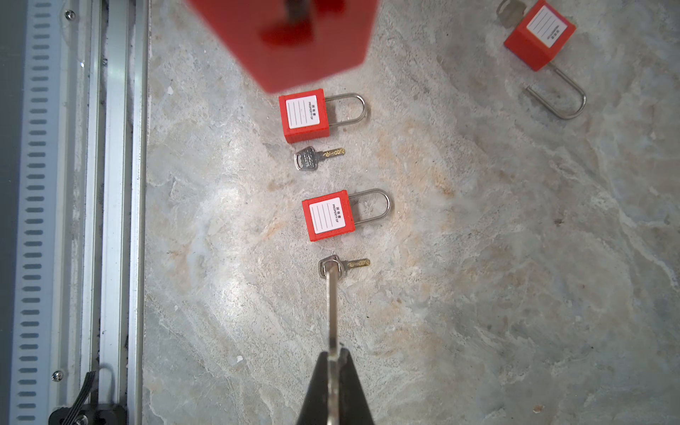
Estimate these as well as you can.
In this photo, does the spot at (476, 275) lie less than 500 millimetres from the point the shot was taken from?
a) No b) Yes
b) Yes

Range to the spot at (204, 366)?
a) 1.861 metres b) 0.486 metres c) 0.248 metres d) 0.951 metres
c) 0.248 metres

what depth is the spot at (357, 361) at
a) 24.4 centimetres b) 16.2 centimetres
a) 24.4 centimetres

